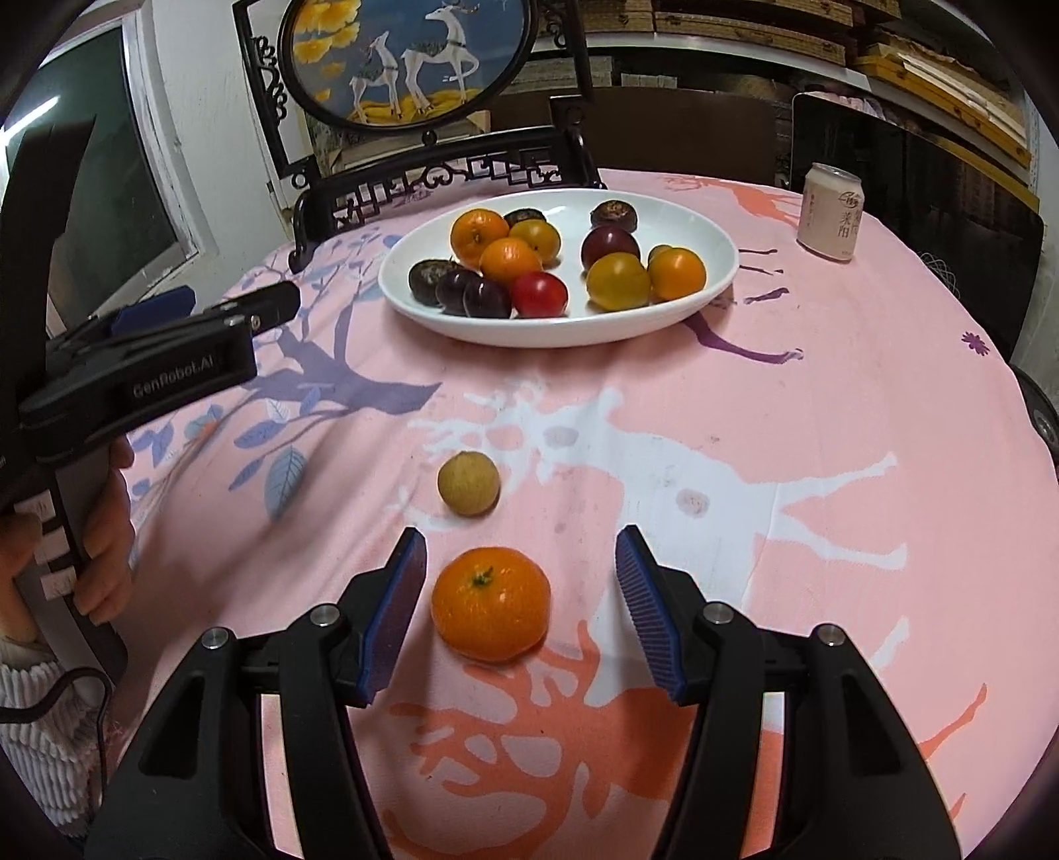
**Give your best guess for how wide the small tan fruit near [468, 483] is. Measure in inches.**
1.0 inches

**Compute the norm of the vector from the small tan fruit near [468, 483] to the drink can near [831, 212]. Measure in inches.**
15.4 inches

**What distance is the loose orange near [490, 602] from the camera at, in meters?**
0.110 meters

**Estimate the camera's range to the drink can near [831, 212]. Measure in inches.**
10.0 inches

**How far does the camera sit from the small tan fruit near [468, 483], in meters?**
0.153 meters

